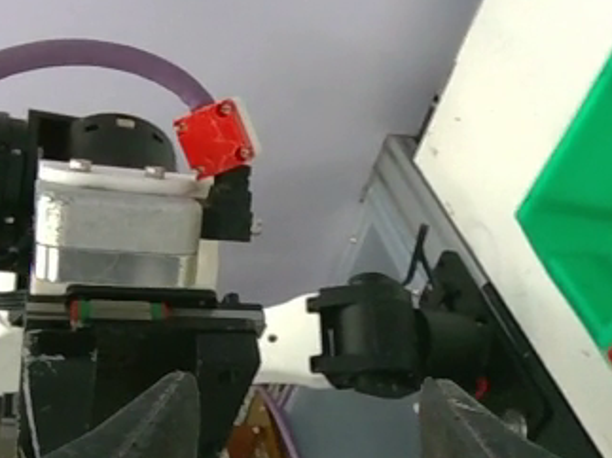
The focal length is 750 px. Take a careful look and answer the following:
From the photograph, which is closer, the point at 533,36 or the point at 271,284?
the point at 533,36

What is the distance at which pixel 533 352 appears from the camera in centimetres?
56.7

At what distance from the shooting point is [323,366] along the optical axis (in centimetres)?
54.3

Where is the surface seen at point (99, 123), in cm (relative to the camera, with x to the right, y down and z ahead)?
(-8.8, -4.4, 32.6)

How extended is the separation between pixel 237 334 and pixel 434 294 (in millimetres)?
454

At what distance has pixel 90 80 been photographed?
27.80 inches

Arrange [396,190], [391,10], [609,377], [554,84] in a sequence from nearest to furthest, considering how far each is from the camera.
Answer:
[609,377]
[554,84]
[391,10]
[396,190]

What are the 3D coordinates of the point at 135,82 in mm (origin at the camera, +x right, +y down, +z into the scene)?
(-159, -136, 716)

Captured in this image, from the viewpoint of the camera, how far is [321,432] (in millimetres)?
907

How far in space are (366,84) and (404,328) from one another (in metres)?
0.322

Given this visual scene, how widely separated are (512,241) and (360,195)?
28.9cm

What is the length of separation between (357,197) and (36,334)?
66.3 cm

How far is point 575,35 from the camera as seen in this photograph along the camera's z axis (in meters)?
0.570

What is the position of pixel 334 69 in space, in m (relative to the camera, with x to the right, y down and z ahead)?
(0.029, -0.159, 0.767)

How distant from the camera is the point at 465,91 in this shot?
2.309 feet

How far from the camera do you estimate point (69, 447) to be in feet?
0.328

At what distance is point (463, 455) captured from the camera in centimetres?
9.9

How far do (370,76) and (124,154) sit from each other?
503mm

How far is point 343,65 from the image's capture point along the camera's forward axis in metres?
0.768

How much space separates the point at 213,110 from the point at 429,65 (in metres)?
0.614

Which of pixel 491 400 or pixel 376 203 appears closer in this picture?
pixel 491 400

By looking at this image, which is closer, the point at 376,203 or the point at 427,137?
the point at 427,137

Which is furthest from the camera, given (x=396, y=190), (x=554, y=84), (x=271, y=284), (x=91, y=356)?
(x=271, y=284)
